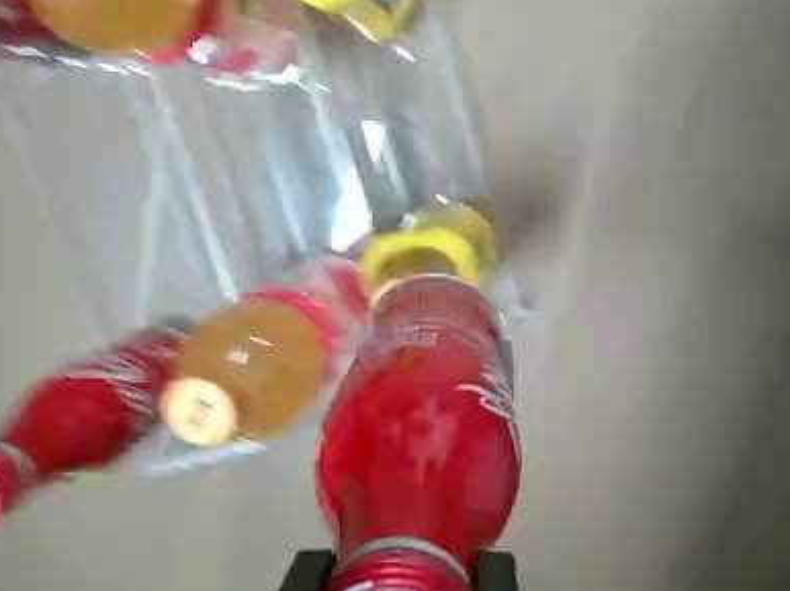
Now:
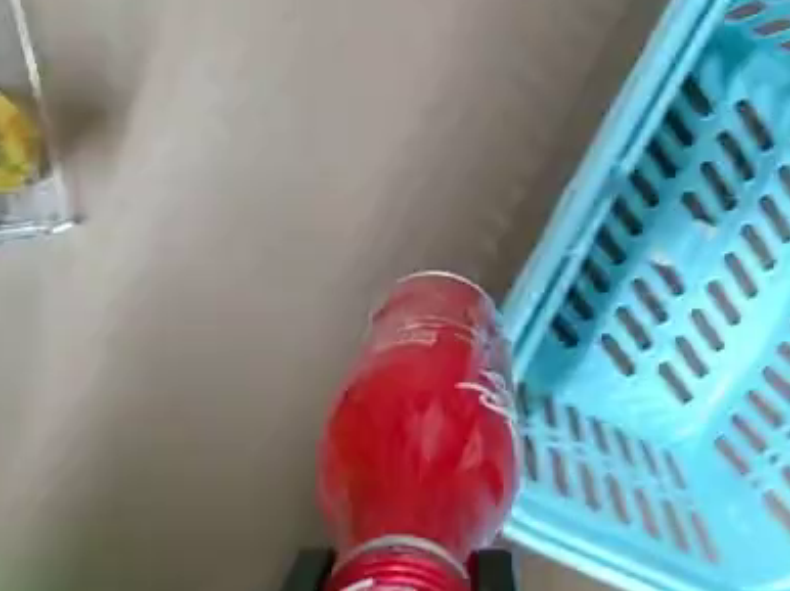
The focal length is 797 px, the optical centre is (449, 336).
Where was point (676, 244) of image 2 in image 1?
out of view
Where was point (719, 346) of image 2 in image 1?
out of view
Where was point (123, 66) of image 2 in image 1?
[561, 163]
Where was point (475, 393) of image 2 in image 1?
moved
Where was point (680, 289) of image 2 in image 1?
out of view
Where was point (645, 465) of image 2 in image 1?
out of view
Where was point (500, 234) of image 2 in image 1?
out of view
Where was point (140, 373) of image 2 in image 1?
[588, 432]
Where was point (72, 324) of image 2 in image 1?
[525, 397]
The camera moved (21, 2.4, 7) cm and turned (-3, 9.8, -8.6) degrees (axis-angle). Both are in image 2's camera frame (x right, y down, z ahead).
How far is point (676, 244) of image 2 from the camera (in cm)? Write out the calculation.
Match in image 1: out of view, so can't triangulate
Depth: about 53.5 cm
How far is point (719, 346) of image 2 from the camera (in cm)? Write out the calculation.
Match in image 1: out of view, so can't triangulate
Depth: about 55.5 cm
